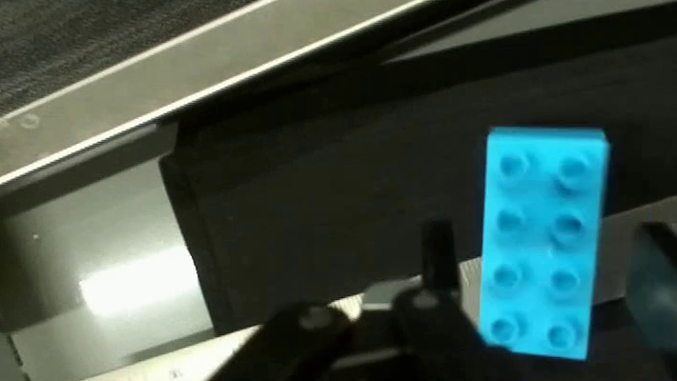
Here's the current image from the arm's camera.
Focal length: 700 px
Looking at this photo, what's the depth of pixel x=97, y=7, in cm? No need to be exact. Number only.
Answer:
117
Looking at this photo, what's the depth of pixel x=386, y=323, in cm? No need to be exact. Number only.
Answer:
12
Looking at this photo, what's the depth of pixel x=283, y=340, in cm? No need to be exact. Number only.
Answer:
11
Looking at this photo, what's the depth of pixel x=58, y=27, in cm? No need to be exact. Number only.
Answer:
119
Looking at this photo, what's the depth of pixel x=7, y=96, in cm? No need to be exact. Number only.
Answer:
122
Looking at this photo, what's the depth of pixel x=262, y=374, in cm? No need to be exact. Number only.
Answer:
10
